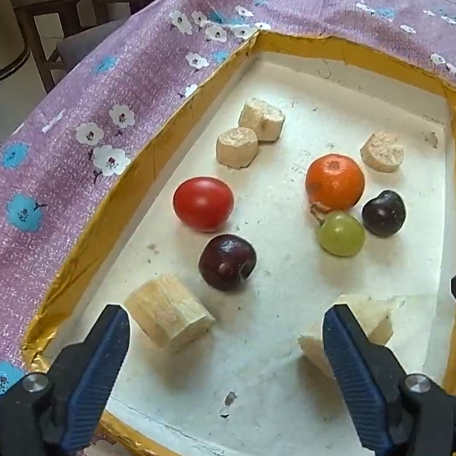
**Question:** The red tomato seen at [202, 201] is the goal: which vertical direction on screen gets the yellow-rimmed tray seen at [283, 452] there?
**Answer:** up

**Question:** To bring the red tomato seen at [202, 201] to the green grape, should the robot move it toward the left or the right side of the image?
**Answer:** right

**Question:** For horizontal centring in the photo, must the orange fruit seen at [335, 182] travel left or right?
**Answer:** left

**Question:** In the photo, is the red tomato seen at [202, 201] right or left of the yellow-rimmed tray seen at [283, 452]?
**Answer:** left

